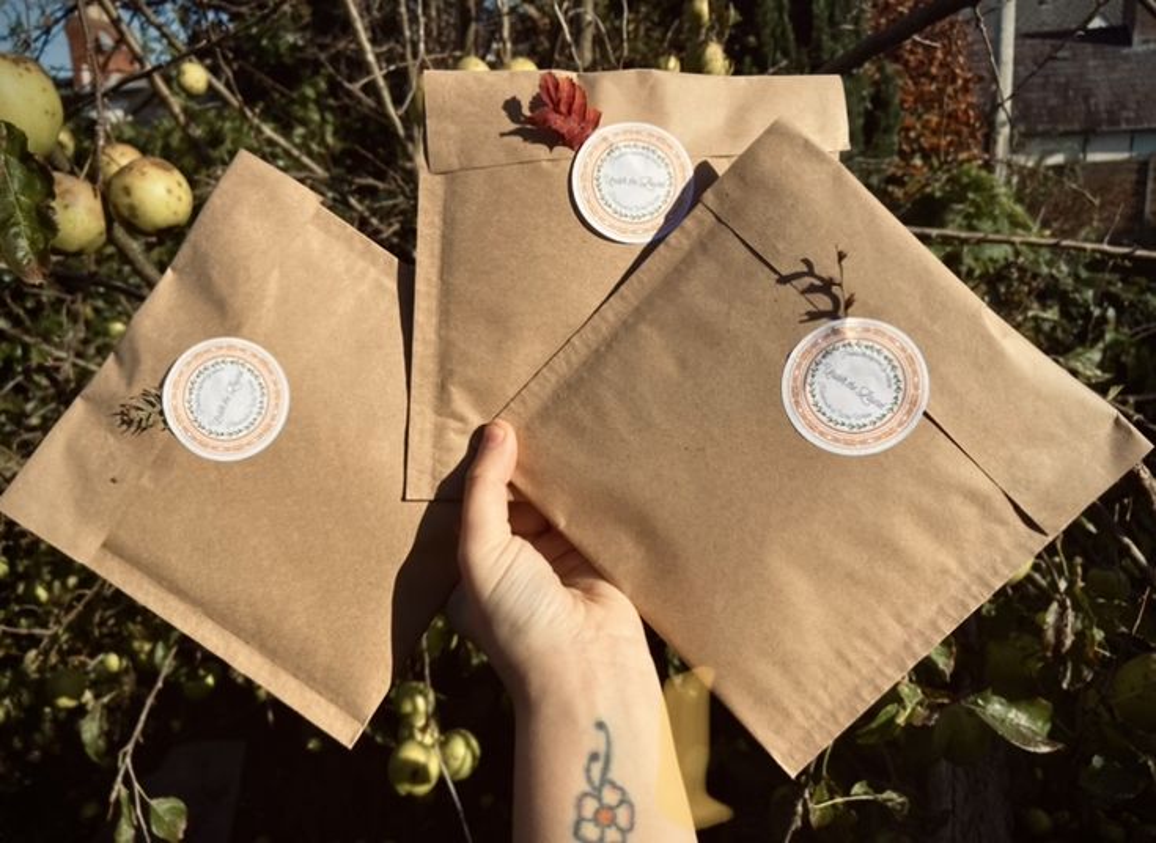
the round sticker seal @ (856,387) depth value: 49.7 cm
straight-line distance the brown kraft paper envelope @ (538,235) to the round sticker seal @ (856,387): 15.3 cm
the brown kraft paper envelope @ (538,235) range from camera: 53.5 cm
camera depth of the surface at (821,354): 50.0 cm
dist the surface at (813,548) to the surface at (230,532): 25.2 cm
the surface at (579,697) distance from lens: 54.0 cm
estimated 3D distance, the surface at (579,697) to the surface at (821,354): 18.5 cm
